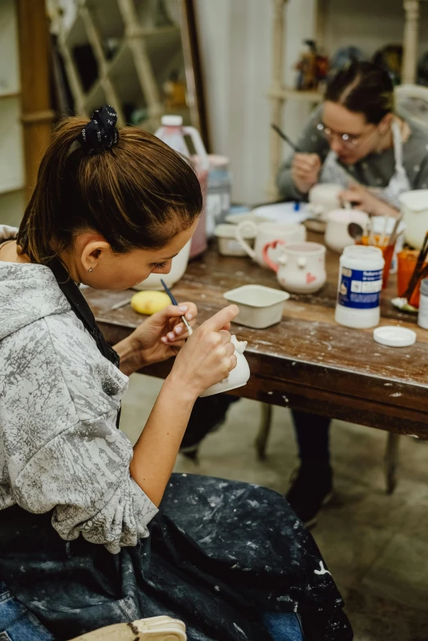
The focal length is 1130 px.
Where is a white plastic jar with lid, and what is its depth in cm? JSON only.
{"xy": [360, 286], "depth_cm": 189.2}
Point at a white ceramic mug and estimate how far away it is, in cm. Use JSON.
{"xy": [267, 236], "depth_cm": 214.6}
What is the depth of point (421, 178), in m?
2.577
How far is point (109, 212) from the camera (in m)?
1.548
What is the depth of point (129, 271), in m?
1.617
